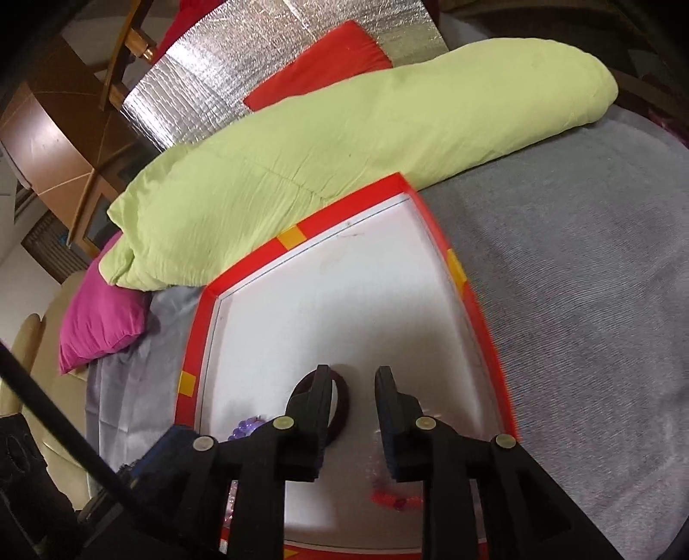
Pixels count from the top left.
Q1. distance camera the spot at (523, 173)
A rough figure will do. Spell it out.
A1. Eighteen centimetres.

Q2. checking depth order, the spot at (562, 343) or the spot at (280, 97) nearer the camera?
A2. The spot at (562, 343).

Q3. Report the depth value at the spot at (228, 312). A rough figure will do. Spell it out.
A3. Twenty-nine centimetres.

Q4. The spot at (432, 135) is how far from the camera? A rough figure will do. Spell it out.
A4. Twenty centimetres.

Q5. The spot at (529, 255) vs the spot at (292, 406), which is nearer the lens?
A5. The spot at (292, 406).

